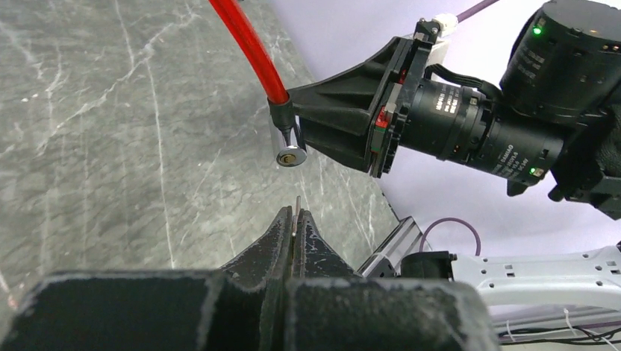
[request] the depth at the surface at (256, 191)? Round it.
[reply] 46 cm
[request] Estimate how far the surface at (239, 95) lies from the surface at (457, 196) in the physical scene. Round it.
[reply] 49 cm
[request] Which is nearer to the camera, would you say: the surface at (239, 95) or the surface at (457, 196)?
[reply] the surface at (239, 95)
[request] Measure how far the surface at (256, 191) and the surface at (172, 46) are from each other. Round it.
[reply] 25 cm
[request] Distance from the surface at (472, 186) to the surface at (575, 311)? Round it.
[reply] 29 cm
[request] The surface at (575, 311) vs the surface at (286, 203): is the first one nearer the camera? Answer yes or no.
[reply] no
[request] Let me know whether the surface at (472, 186) is farther from the camera than 80 cm. Answer yes or no.
[reply] no
[request] Depth of the surface at (172, 46) from the viewer? Round it.
[reply] 47 cm
